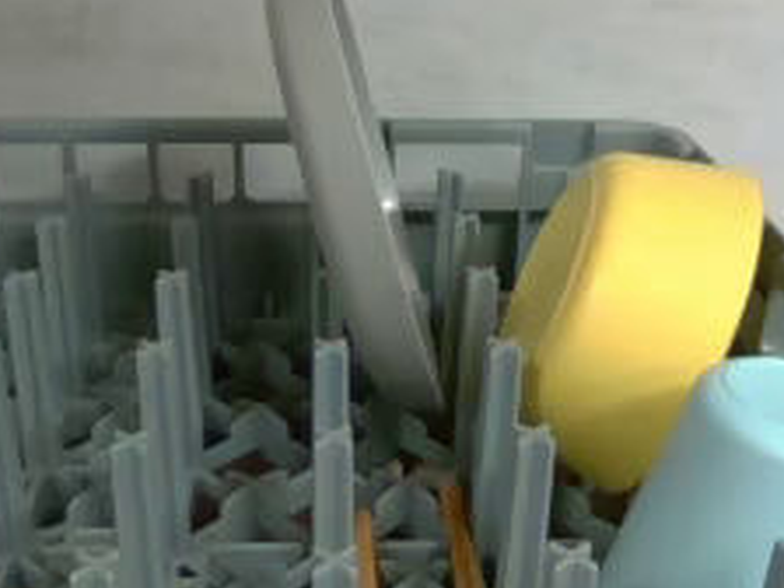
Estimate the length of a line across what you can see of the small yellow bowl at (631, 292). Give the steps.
Actual size ≈ 10.3 cm
Edge pixels: (565, 460), (684, 161)
Size in the image = √((684 - 565)² + (460 - 161)²) = 322 px
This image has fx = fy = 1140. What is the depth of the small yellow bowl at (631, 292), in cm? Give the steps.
Depth = focal length × actual size / size in the image = 1140 × 10.3 / 322 = 36.5 cm
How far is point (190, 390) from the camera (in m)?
0.413
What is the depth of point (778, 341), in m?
0.399
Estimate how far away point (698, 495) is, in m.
0.289
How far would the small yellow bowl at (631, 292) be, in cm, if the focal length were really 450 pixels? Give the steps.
Depth = focal length × actual size / size in the image = 450 × 10.3 / 322 = 14.4 cm
